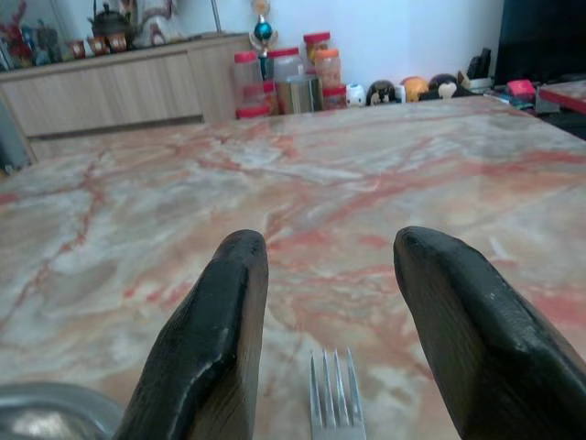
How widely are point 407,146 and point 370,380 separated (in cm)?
38.1

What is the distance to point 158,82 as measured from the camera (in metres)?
0.910

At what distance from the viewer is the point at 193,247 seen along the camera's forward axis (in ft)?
1.073

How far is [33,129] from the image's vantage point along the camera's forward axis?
1035 mm

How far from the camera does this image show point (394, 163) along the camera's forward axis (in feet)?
1.467

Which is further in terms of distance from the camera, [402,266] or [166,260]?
[166,260]

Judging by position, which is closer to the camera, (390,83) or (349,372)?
(349,372)

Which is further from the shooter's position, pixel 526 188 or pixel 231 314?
pixel 526 188

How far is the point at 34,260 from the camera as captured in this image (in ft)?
1.145

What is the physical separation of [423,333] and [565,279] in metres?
0.200

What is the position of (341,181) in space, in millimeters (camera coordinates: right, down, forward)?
(58, -37, 417)

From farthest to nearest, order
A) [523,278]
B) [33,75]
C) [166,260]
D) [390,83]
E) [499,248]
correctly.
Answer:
[390,83]
[33,75]
[166,260]
[499,248]
[523,278]

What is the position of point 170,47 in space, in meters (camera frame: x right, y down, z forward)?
(-0.281, -0.395, 0.865)

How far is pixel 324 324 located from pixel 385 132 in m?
0.419

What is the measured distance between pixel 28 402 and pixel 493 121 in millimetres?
617

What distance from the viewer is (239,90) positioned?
1158mm

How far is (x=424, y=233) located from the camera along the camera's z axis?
9.2 centimetres

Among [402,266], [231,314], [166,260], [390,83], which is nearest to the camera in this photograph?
[231,314]

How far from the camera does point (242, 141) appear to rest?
63.8 centimetres

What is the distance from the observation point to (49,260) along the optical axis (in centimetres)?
34.5

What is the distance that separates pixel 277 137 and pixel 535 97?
870mm

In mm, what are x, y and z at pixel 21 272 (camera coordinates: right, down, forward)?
(-242, 52, 331)

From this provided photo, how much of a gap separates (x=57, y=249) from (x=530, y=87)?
48.53 inches
